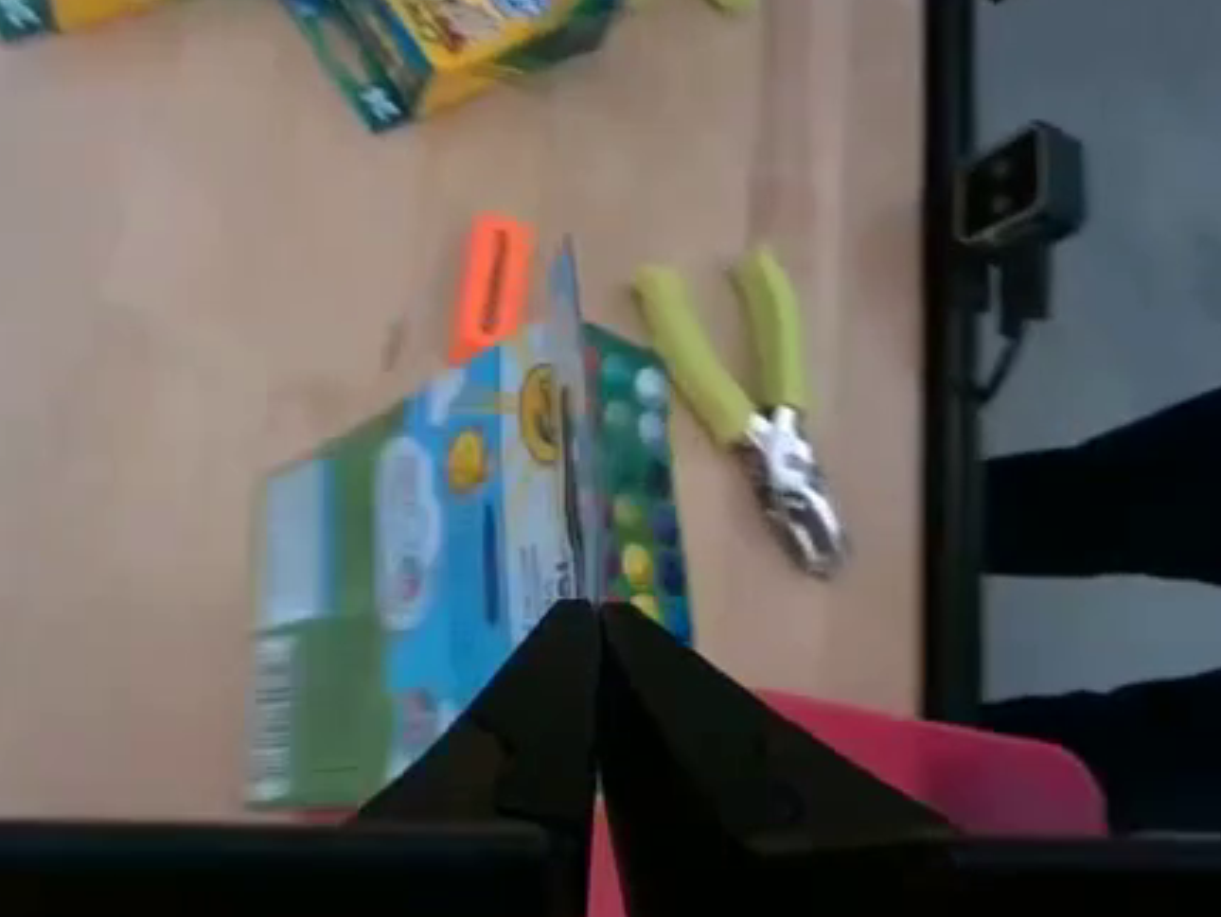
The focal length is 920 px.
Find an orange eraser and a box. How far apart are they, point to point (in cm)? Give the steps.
Orange eraser: pixel (498, 273), depth: about 33.6 cm
Box: pixel (427, 29), depth: about 33.2 cm
Offset across the image: about 9.2 cm
Depth offset = 33.6 - 33.2 = 0.4 cm
Total distance = sqrt(offset across the image^2 + depth offset^2) = sqrt(9.2^2 + 0.4^2) = 9.2 cm
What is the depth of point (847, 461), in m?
0.382
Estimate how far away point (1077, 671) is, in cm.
142.0
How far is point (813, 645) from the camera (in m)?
0.355
